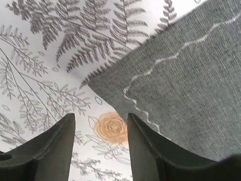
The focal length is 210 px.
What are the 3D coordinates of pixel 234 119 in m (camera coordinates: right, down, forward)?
(0.102, 0.026, 0.200)

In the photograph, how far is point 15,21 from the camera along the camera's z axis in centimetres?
15.1

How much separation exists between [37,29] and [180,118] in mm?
144

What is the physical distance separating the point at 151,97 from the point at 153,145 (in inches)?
3.93

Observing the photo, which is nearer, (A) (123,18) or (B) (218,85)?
(A) (123,18)

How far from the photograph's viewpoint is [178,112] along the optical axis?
0.644 feet

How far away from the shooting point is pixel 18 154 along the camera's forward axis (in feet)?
0.245

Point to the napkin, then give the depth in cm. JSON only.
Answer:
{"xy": [211, 77], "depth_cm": 17.7}

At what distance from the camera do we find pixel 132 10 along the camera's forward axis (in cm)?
14.8

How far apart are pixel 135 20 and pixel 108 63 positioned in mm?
39

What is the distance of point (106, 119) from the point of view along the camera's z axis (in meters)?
0.202

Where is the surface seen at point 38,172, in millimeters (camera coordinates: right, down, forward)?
(-26, 26, 65)

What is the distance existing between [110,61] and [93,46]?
0.018 meters

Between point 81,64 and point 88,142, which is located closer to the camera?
point 81,64

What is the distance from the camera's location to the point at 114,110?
19.6 cm

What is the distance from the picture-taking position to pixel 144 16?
0.151 m

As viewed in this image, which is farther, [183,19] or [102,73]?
[102,73]

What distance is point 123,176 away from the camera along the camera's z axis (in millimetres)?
249
